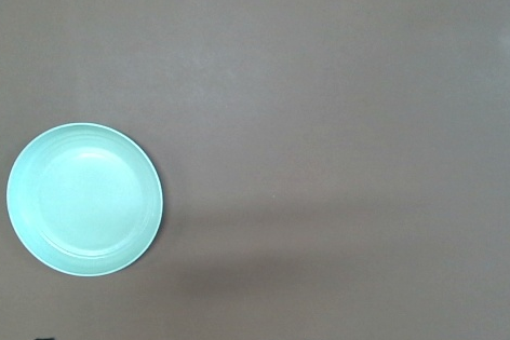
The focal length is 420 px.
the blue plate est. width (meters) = 0.197
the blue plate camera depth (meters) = 0.549
